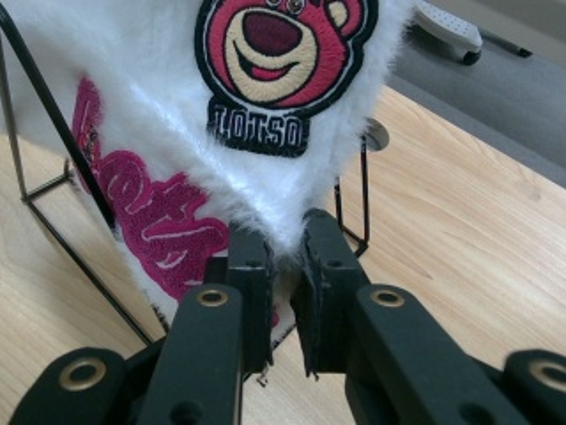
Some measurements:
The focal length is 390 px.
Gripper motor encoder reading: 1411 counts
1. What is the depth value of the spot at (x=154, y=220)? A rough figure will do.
4 in
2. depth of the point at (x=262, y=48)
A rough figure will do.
3 in
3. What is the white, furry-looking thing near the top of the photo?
It is a piece of fluffy white fabric with embroidered patches on it.
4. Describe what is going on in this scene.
A dark two-jawed gripper is at the corner of a fluffy white cloth decorated with a pink bear patch and pink embroidery. Thin black wire frames stand around the cloth on a light wood-grain surface, and a grey floor shows in the background.
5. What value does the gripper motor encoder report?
1411 counts
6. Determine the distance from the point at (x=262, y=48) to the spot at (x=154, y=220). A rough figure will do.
2 in
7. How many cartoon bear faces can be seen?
There is one cartoon bear face.
